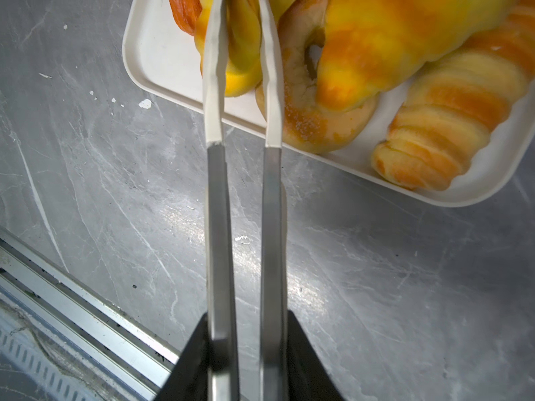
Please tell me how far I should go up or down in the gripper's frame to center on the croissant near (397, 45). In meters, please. It's 0.098 meters up.
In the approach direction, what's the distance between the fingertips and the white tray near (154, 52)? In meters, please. About 0.174 meters along the axis.
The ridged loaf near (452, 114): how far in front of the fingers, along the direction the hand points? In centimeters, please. Approximately 7.1 centimeters.
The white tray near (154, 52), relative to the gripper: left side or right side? Left, judging by the image.
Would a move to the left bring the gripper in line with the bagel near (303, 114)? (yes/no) no
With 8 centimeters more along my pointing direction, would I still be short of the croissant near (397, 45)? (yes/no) no
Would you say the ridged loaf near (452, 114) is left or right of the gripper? right
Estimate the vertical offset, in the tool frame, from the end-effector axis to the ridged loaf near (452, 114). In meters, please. The gripper should go 0.068 meters up.
